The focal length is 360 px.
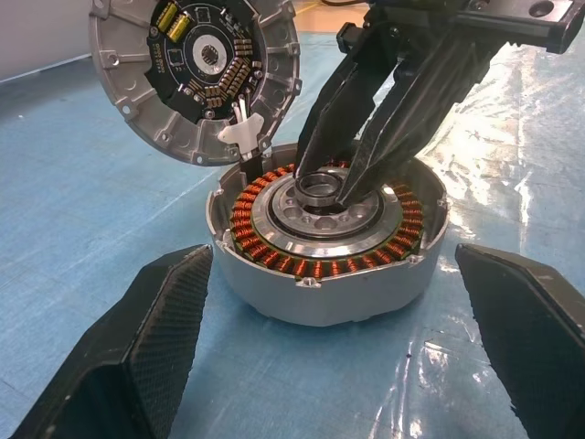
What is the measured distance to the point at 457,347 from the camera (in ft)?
0.428

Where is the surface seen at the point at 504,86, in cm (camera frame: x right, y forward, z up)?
(19.3, 32.4, 12.4)

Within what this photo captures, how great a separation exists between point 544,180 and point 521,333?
0.572 ft

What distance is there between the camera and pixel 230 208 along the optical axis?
15.0 centimetres

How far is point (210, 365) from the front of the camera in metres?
0.127

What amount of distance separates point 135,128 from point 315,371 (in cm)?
10.4

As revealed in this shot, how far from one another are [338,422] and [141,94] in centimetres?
12.4

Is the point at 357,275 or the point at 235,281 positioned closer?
the point at 357,275

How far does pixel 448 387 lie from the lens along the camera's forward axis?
119 mm

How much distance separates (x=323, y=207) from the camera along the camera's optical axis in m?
0.134

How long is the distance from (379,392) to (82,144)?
28.1 centimetres

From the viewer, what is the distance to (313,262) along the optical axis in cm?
12.0

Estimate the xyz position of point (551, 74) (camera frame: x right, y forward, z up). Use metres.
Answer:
(0.251, 0.344, 0.143)

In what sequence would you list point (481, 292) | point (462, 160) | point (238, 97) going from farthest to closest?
point (462, 160) → point (238, 97) → point (481, 292)

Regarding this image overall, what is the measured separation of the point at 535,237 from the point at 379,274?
0.362 feet

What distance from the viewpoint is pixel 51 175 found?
0.248m

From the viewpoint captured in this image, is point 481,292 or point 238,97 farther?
point 238,97

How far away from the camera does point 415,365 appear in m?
0.126

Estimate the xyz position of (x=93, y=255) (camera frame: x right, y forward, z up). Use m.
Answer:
(-0.098, 0.177, -0.017)

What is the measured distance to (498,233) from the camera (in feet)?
0.580

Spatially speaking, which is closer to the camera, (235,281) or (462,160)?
(235,281)

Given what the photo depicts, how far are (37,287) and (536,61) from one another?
47.6 centimetres

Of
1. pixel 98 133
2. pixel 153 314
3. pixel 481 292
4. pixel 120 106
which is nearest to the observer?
pixel 153 314
